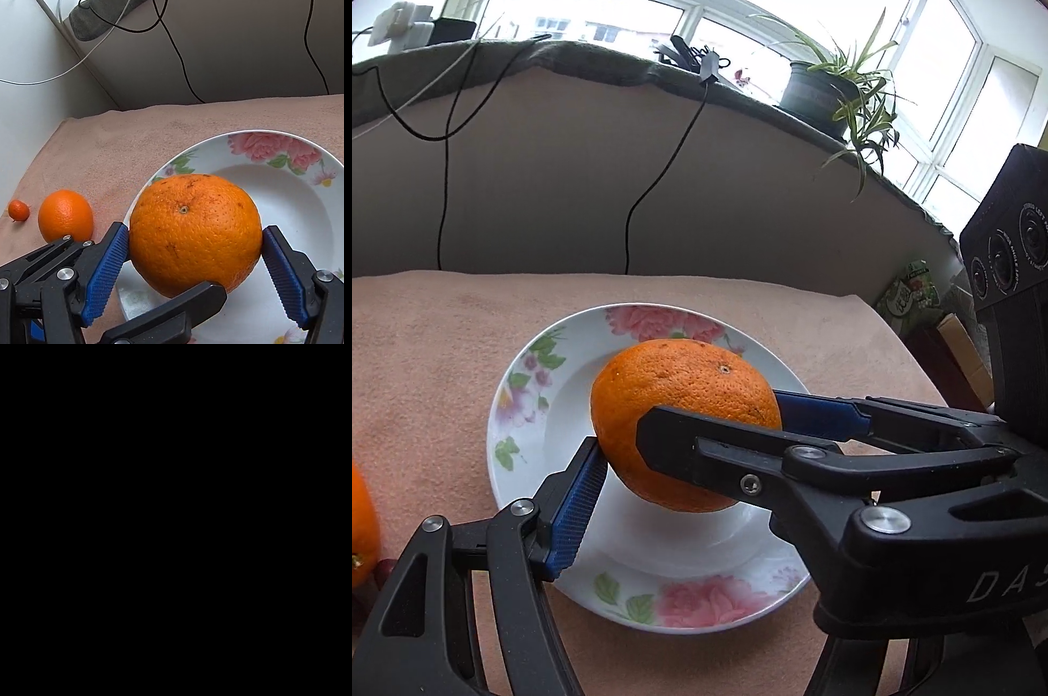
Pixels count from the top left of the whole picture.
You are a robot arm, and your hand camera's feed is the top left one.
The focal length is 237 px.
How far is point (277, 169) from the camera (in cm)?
17.0
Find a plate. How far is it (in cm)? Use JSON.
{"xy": [340, 193], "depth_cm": 12.8}
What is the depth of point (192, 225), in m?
0.100
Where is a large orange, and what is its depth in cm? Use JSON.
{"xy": [195, 235], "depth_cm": 9.8}
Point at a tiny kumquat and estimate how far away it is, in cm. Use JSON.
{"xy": [19, 211], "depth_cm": 30.9}
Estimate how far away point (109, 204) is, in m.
0.252
